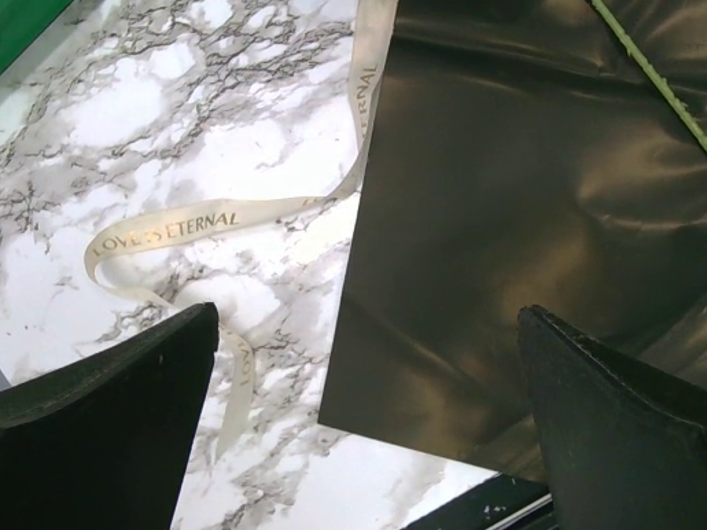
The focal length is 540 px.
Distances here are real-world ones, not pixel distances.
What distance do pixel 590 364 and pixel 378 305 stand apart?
0.26 meters

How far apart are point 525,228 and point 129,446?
0.28m

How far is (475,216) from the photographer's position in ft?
1.09

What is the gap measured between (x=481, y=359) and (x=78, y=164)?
31.0cm

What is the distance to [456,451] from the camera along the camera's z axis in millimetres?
355

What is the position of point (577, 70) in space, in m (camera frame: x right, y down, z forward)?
(0.135, -0.117, 0.311)

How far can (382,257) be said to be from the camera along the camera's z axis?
1.149 ft

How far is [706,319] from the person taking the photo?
311 millimetres

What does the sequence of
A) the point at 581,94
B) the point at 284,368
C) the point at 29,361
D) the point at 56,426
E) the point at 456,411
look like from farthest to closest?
the point at 29,361, the point at 284,368, the point at 456,411, the point at 581,94, the point at 56,426

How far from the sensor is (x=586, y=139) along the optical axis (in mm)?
315

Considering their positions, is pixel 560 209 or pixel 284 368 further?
pixel 284 368

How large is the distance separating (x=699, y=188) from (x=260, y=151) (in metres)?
0.28

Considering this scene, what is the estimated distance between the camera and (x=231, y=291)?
1.236ft

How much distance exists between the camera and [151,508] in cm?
11.4

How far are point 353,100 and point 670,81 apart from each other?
19.2 centimetres

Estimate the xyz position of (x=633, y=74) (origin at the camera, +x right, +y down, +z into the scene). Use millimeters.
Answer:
(167, -113, 305)

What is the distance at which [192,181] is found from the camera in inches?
14.70

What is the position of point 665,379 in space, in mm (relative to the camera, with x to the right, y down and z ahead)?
(54, 20, 90)

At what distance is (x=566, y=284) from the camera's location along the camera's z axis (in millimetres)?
326

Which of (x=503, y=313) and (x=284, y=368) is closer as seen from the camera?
(x=503, y=313)

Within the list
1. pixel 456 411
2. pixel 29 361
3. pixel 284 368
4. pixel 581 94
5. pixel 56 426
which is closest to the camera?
pixel 56 426

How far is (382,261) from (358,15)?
0.518 ft

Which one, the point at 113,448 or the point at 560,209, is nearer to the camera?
the point at 113,448
